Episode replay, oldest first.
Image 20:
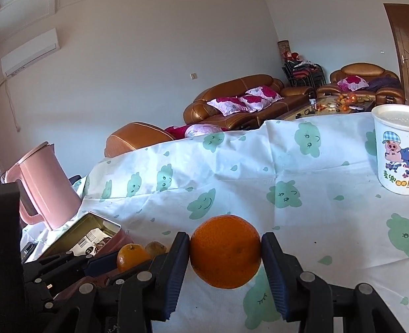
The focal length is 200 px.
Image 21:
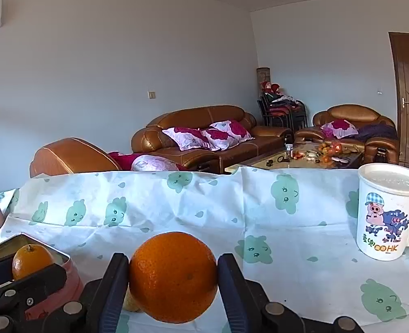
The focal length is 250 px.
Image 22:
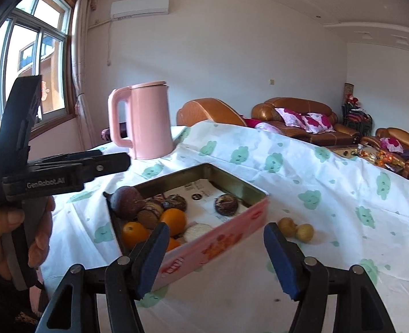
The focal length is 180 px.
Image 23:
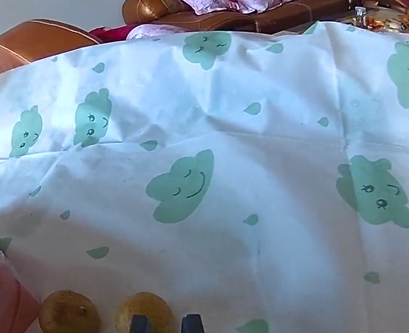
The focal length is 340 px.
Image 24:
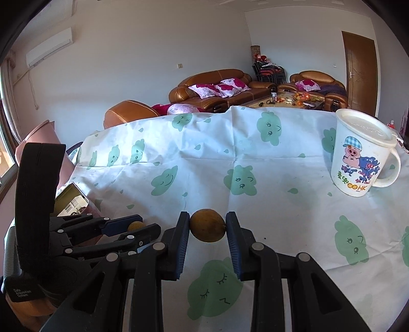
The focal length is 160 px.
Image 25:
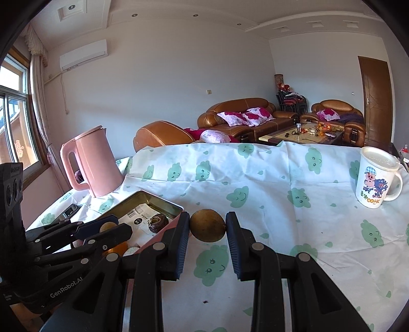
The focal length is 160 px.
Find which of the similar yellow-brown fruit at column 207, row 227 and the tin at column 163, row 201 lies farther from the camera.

tin

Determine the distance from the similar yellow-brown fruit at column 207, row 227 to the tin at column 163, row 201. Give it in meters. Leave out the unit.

0.19

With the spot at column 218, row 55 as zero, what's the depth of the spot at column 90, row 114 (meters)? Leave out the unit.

-0.84

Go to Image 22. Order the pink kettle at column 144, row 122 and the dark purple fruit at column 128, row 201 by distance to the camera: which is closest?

dark purple fruit

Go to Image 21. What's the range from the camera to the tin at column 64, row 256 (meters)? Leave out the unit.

0.23

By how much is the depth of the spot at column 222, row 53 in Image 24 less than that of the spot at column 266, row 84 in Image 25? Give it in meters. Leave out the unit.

0.73

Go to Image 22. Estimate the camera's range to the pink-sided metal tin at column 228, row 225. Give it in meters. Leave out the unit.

0.19

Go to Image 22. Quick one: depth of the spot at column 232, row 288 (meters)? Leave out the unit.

0.15

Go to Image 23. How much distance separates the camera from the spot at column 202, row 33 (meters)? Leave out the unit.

0.31

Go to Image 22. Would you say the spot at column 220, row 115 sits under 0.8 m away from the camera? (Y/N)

N

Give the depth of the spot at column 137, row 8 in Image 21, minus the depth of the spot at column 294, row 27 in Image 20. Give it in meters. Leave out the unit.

-0.62

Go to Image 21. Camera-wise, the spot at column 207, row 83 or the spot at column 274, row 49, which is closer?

spot at column 207, row 83

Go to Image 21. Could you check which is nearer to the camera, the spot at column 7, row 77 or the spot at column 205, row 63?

spot at column 7, row 77

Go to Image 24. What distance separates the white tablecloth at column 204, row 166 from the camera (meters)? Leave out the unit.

0.25

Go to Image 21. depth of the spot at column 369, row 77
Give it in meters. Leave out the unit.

3.26

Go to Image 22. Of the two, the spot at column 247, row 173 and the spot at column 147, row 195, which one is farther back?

spot at column 247, row 173

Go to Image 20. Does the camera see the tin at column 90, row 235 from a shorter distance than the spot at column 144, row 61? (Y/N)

Y

